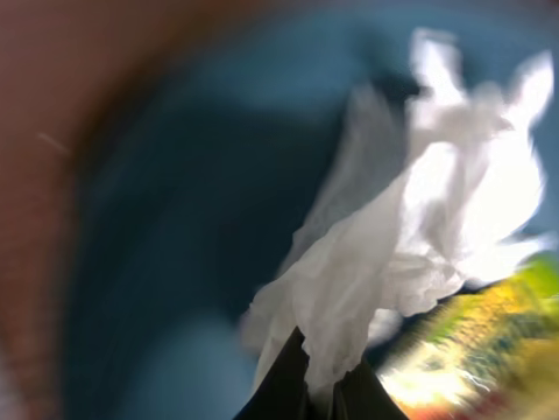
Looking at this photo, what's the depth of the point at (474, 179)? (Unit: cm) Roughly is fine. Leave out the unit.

13

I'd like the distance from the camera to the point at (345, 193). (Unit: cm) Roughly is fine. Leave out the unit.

13

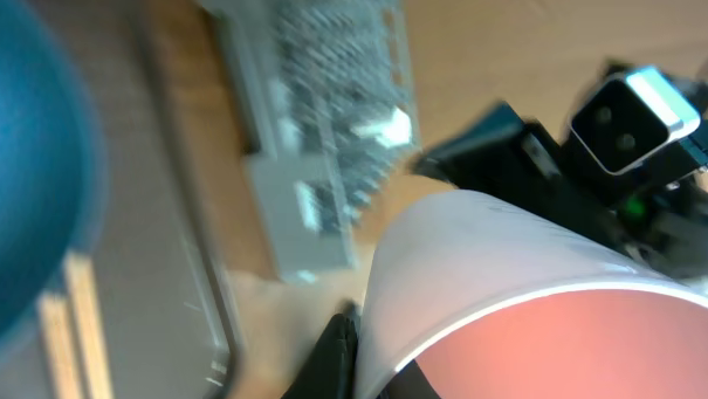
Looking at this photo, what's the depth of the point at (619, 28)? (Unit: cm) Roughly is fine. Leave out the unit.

69

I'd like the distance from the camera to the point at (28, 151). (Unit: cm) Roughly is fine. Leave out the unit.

20

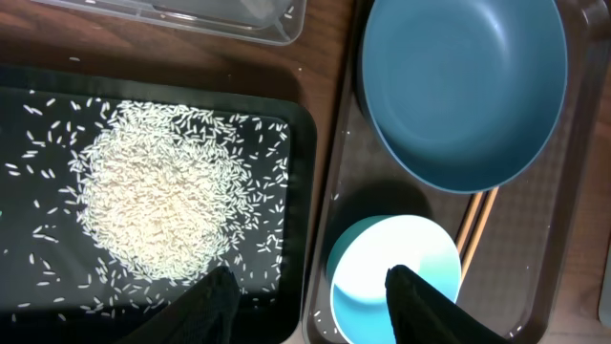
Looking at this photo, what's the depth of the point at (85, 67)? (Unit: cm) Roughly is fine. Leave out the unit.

22

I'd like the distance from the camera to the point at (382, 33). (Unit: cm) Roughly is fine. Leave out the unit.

26

